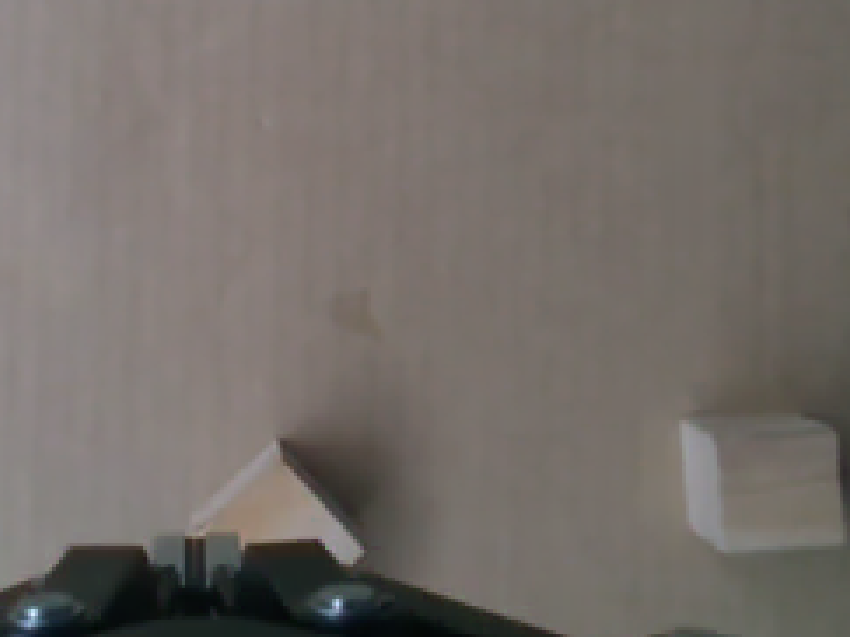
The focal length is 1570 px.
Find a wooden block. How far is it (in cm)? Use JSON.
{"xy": [760, 463], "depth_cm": 38.7}
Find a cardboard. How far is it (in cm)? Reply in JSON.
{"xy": [110, 197], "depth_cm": 41.7}
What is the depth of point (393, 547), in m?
0.415
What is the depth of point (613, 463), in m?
0.416
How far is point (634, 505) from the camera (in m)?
0.416
